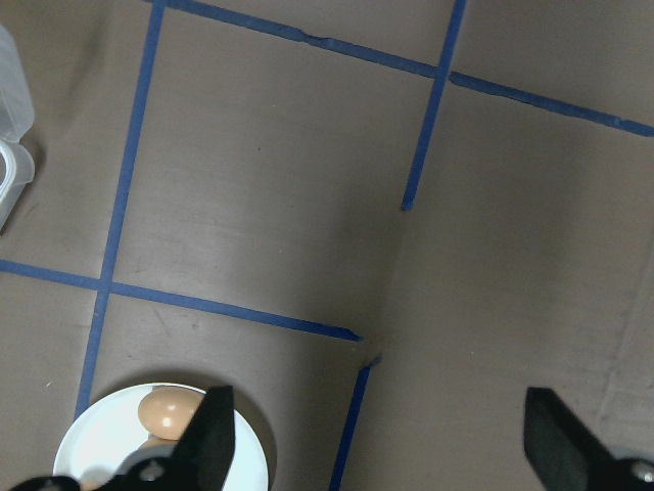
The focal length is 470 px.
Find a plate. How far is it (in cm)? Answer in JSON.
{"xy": [107, 432], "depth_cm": 41.3}
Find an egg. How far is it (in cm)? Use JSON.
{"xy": [167, 409], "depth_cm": 38.1}
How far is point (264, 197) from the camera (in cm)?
40.4
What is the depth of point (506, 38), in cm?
40.2
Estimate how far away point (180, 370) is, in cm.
41.7
